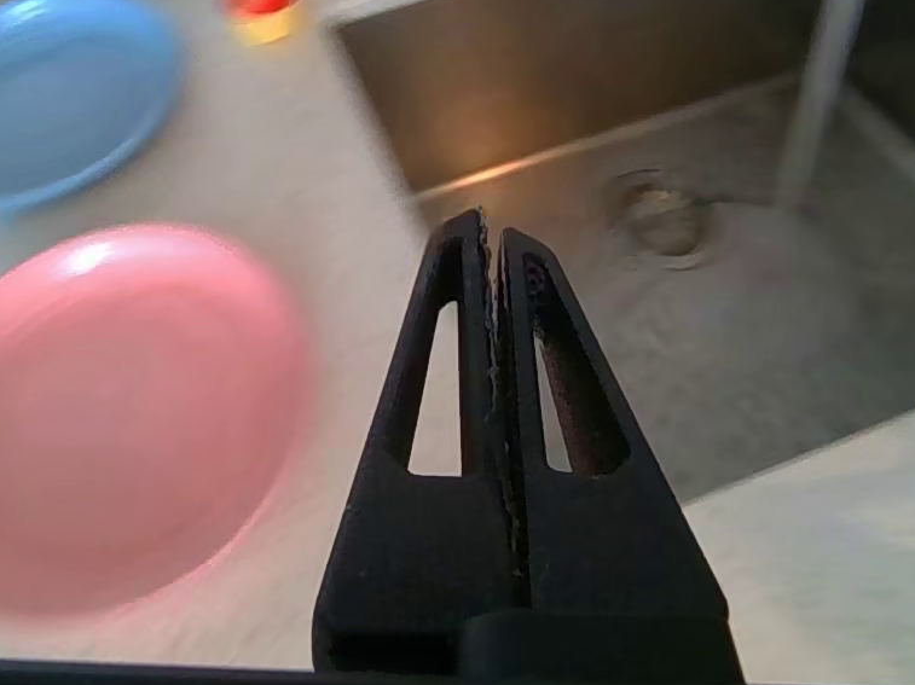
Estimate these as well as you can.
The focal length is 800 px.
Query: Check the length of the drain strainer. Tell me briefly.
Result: Around 9.9 cm long.
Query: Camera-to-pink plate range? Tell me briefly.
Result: 39.6 cm or so.
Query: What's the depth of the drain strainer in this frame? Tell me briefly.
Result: Close to 70.8 cm.
